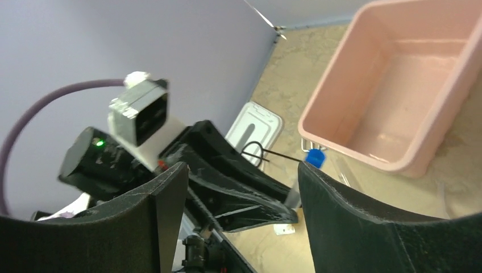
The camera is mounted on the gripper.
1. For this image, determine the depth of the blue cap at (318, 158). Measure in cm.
approx. 17.0 centimeters
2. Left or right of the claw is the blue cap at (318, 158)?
right
